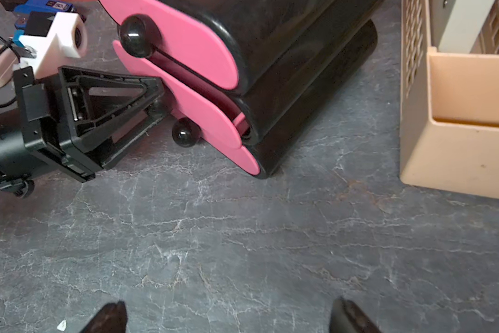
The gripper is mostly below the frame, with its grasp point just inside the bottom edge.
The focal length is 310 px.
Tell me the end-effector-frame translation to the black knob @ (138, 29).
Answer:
left by 6.4 centimeters, up by 5.5 centimeters and forward by 17.5 centimeters
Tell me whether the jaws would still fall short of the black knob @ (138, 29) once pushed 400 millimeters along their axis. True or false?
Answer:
false
